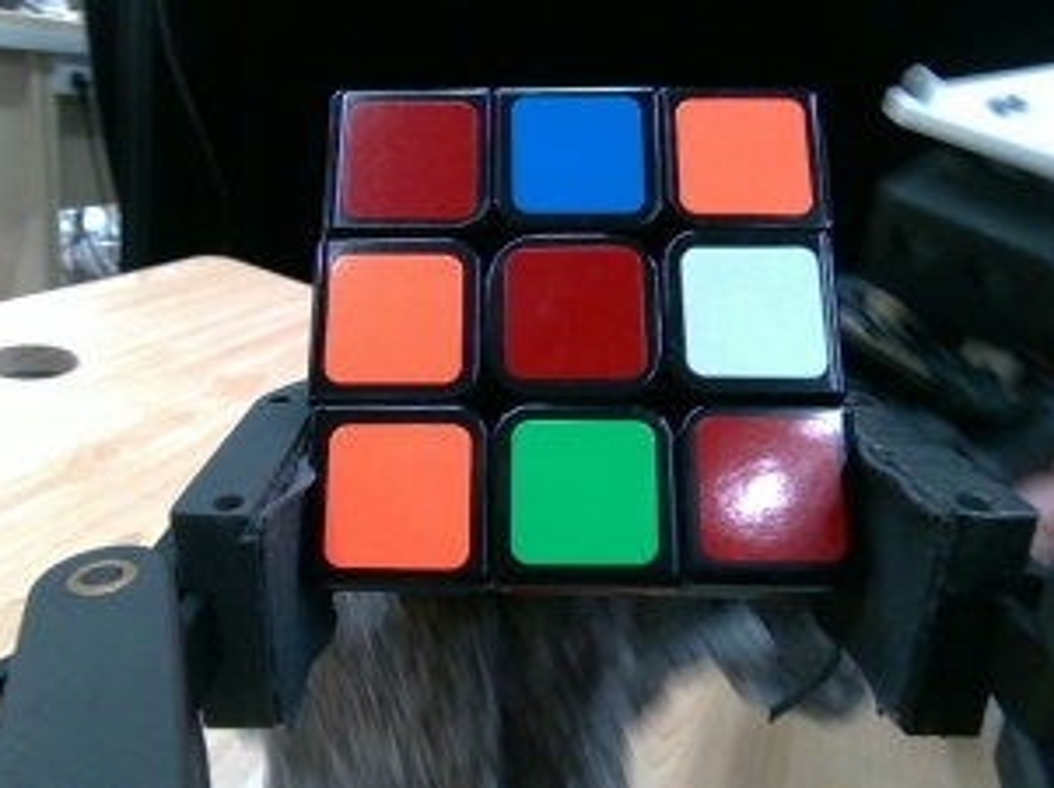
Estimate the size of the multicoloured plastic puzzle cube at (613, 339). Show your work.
Actual size ~ 6.2 cm
Endpoints: (313, 339), (835, 339)
Size in pixels = 835 - 313 = 522 px
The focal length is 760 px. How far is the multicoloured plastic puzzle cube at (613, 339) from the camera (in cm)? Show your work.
Depth = focal length * actual size / size in pixels = 760 * 6.2 / 522 = 9.0 cm
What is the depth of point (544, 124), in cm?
9.5
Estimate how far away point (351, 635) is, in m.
0.115
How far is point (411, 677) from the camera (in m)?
0.115
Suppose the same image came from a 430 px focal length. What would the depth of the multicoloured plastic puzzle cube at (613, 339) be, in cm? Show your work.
Depth = focal length * actual size / size in pixels = 430 * 6.2 / 522 = 5.1 cm
